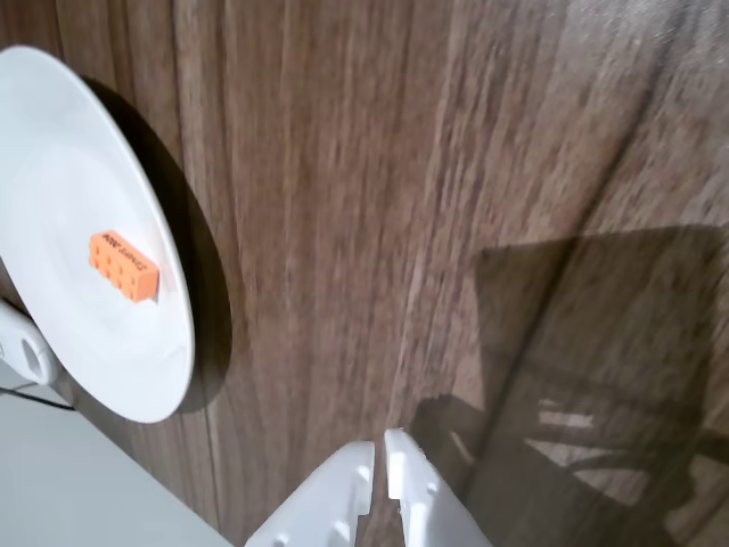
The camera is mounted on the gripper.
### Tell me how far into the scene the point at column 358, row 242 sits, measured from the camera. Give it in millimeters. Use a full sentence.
Seen from the camera, the point at column 358, row 242 lies at a depth of 127 mm.

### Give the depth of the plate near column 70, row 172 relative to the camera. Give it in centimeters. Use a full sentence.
Looking through the camera, the plate near column 70, row 172 is about 20.7 cm away.

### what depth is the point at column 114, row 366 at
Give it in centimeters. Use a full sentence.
The distance from the camera to the point at column 114, row 366 is 24.1 cm.

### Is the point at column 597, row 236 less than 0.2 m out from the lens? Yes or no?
yes

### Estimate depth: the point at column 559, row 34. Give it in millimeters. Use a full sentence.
The z-distance from the camera to the point at column 559, row 34 is 82 mm.

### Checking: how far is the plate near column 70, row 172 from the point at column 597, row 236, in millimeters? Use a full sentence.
The plate near column 70, row 172 and the point at column 597, row 236 sit about 234 mm from each other.

